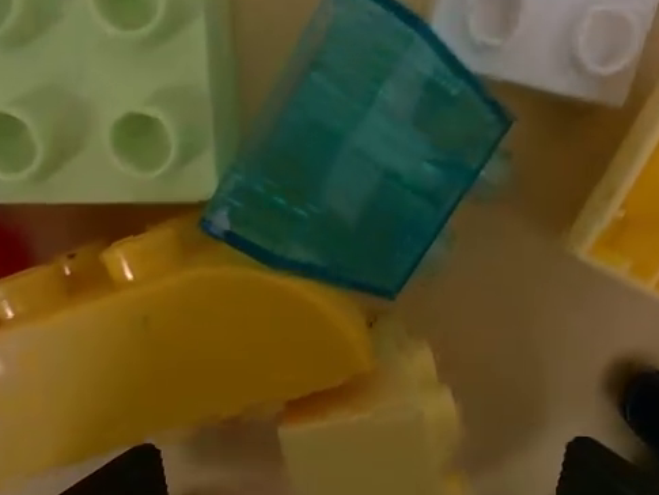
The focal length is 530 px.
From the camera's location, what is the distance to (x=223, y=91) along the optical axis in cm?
7.7

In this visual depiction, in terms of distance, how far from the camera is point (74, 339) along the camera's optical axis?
65 mm

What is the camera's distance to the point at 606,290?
0.317 feet

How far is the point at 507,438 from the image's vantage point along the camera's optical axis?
104mm

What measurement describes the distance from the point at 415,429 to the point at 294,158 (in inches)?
1.53

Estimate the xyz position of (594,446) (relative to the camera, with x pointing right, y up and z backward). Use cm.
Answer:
(4.3, -3.2, -8.2)

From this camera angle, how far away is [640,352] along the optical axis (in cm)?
9.9

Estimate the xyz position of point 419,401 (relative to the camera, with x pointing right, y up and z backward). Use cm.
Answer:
(1.2, -2.1, -7.0)

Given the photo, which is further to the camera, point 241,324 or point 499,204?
point 499,204

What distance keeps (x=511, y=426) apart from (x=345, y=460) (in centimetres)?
4.8

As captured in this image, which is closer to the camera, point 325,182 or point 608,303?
point 325,182

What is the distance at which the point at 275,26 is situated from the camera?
88 millimetres

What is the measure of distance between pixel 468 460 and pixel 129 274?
0.078 metres

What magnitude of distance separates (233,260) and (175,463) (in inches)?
2.45

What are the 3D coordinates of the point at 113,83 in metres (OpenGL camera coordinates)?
(-0.027, 0.020, -0.069)

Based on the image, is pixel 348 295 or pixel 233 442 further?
pixel 233 442

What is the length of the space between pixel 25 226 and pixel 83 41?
4.2 cm

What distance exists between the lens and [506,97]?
89 millimetres

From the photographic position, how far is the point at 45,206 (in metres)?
0.095

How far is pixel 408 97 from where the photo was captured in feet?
0.221

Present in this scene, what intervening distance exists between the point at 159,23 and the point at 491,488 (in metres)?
0.103
